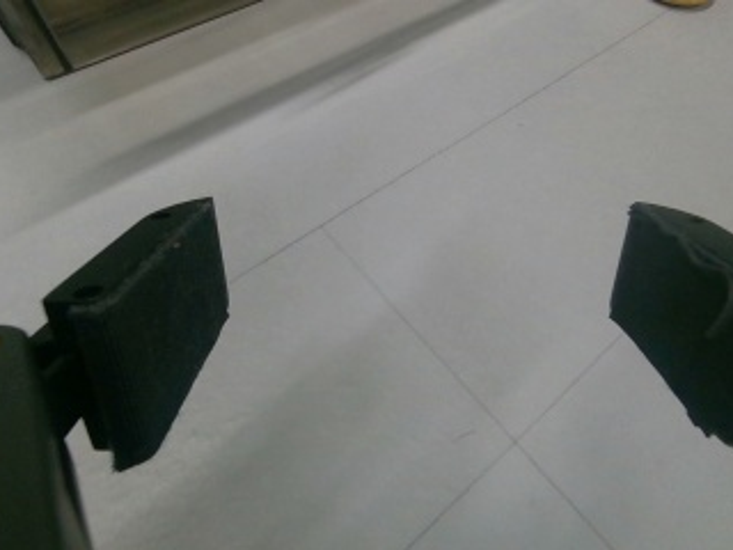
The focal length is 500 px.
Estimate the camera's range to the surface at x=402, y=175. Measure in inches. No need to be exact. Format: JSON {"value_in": 7}
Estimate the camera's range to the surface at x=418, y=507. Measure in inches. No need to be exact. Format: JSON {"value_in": 5}
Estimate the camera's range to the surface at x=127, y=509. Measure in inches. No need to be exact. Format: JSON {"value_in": 5}
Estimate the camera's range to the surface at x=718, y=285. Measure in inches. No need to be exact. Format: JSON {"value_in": 3}
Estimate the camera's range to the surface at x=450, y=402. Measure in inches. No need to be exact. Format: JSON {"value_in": 6}
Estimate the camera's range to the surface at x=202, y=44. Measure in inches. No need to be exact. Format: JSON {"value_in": 9}
